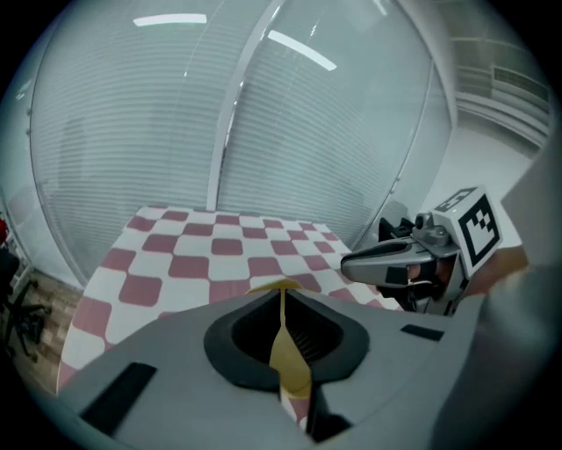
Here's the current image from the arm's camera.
Q1. Roughly how far is pixel [193, 187] from the red-and-white checkered cloth at [202, 255] in the actual scene?
A1. 10.9 inches

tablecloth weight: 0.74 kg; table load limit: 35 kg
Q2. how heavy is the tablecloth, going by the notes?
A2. the tablecloth weighs 0.74 kg.

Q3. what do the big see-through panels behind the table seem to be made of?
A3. glass, it looks like

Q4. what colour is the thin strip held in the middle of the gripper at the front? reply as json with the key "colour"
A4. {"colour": "yellow"}

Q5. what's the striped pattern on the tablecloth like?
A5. it's checkered, not striped

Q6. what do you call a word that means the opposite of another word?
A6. an antonym

